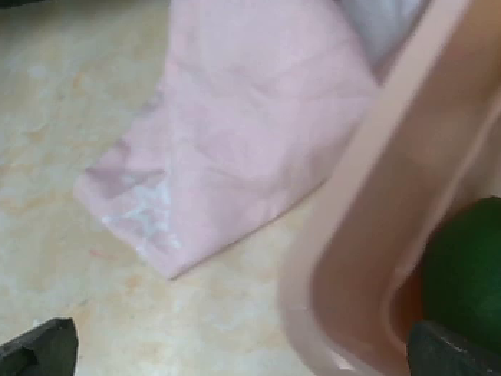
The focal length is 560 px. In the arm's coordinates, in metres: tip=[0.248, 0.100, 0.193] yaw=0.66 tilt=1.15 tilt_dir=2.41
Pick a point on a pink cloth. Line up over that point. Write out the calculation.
Pink cloth: pixel (267, 85)
Spot straight below the gripper: (287, 336)
Gap right in the picture ≈ -0.036 m
Gap up in the picture ≈ 0.142 m
Picture right, in the arm's axes = (cos(yaw), sin(yaw)) = (cos(0.66), sin(0.66)) = (0.790, 0.613)
Picture up, in the arm's axes = (-sin(yaw), cos(yaw)) = (-0.613, 0.790)
Move = gap right × picture right + gap up × picture up = -0.036 × (0.790, 0.613) + 0.142 × (-0.613, 0.790) = (-0.115, 0.090) m
New position = tip + move = (0.248, 0.100) + (-0.115, 0.090) = (0.133, 0.190) m
Distance to move = √((-0.115)² + 0.090²) = 0.146 m
Lined up before the move (within 0.02 m)? 0.146 ≥ 0.02, so no
